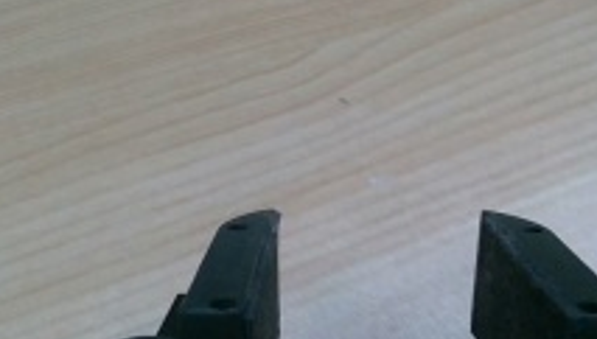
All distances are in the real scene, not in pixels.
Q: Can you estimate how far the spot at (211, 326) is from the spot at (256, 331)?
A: 0.7cm
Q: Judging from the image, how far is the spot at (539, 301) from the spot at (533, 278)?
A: 0.4cm
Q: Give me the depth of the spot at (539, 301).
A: 7.8cm
